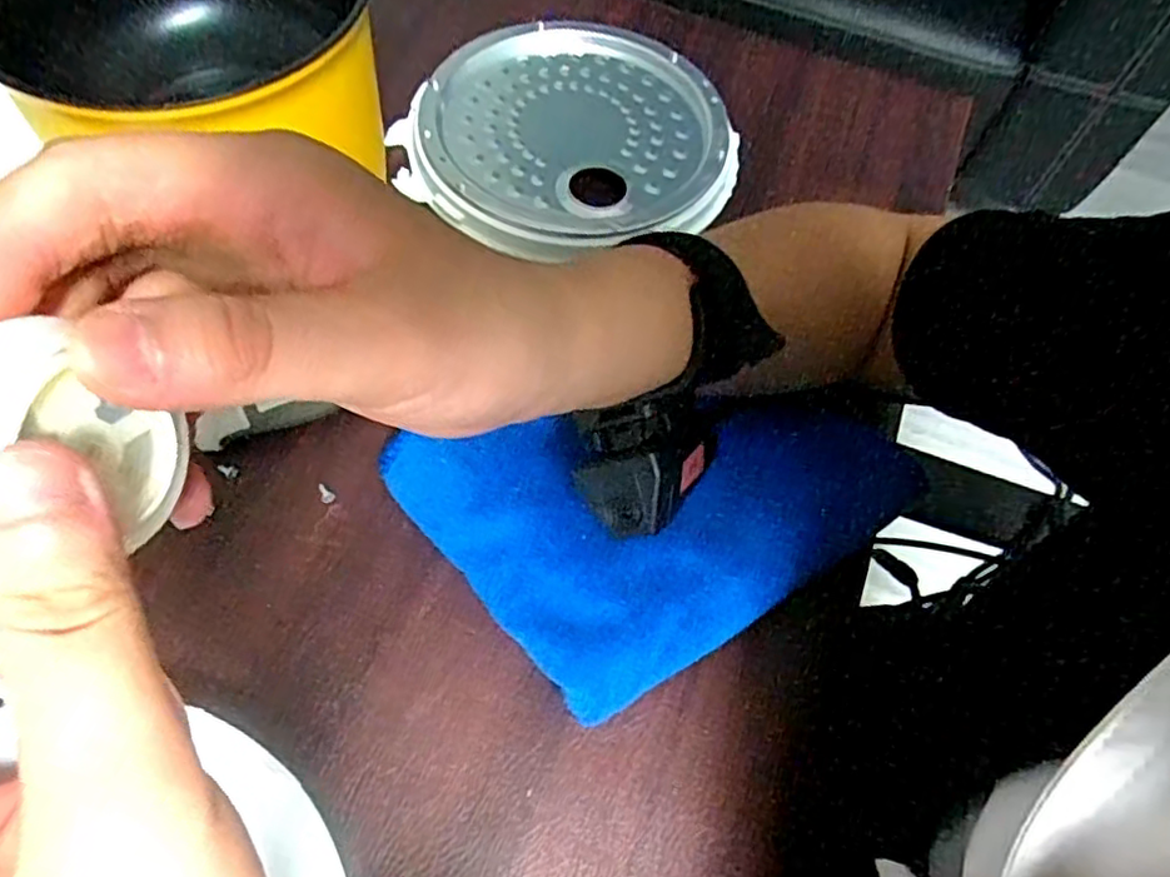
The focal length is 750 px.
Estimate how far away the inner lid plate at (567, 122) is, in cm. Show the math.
Endpoints: (384, 140), (739, 140)
True size: about 21.9 cm
Apparent size = 739 - 384 = 355 px
Distance = focal length * true size / apparent size = 750 * 21.9 / 355 = 46.3 cm
